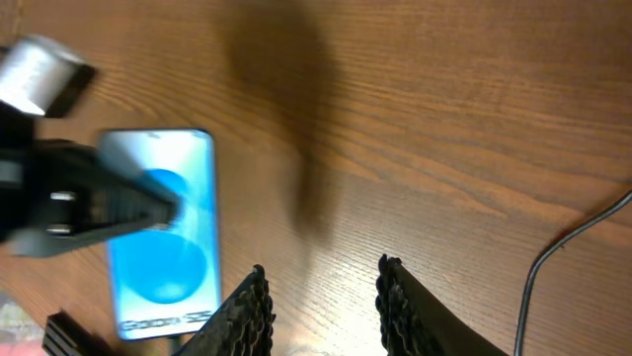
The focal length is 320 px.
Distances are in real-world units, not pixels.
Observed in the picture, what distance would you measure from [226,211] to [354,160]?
17.7 cm

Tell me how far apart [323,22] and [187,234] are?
259 millimetres

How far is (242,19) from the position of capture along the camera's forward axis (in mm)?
397

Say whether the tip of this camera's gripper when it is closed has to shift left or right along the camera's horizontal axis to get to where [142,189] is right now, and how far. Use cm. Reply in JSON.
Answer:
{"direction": "left", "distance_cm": 11.5}

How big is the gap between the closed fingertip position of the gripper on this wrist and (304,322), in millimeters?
280

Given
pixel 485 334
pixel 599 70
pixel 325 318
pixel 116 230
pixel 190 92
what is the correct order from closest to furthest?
pixel 116 230 < pixel 599 70 < pixel 485 334 < pixel 325 318 < pixel 190 92

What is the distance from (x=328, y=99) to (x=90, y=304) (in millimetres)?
526

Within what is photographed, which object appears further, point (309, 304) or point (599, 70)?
point (309, 304)

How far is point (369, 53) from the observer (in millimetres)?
321

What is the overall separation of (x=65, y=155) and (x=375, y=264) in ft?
0.863

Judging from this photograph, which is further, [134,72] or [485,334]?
[134,72]

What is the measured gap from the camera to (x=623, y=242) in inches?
9.06

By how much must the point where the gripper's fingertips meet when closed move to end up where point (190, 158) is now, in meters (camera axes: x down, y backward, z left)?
(-0.048, -0.133, 0.087)

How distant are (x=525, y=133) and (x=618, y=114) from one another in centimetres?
5.8

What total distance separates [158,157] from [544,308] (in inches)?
12.38

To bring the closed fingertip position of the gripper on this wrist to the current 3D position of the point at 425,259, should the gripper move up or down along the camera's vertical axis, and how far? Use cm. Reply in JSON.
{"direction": "down", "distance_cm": 4.1}

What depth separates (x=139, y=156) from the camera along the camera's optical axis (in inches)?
8.78

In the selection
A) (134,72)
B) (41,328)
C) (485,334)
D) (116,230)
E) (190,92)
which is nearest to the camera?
(116,230)

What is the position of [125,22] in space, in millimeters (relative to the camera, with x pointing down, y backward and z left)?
(-246, -507, 299)

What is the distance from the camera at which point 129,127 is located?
494 mm

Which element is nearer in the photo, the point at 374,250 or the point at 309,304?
the point at 374,250

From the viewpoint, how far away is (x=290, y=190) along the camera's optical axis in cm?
35.9

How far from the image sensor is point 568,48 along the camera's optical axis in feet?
0.813

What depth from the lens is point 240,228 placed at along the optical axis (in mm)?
390

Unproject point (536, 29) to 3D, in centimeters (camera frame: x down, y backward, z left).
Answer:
(-11.9, -25.7, -18.1)

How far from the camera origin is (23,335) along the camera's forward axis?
875mm

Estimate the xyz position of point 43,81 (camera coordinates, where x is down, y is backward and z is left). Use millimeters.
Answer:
(-55, -186, 157)
